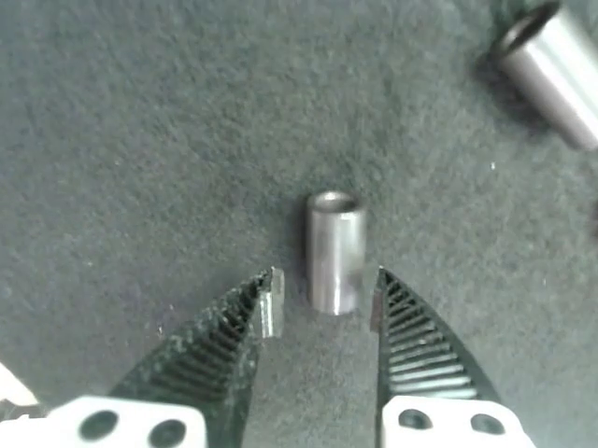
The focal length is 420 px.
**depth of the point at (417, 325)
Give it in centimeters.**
Roughly 10.4 centimeters from the viewpoint.

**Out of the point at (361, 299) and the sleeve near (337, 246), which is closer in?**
The sleeve near (337, 246), it seems.

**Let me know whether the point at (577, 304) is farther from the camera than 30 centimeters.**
No

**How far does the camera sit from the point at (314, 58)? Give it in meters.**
Roughly 0.126 meters from the viewpoint.

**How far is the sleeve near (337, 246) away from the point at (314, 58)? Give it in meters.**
Close to 0.058 meters.

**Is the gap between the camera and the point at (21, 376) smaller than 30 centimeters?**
Yes

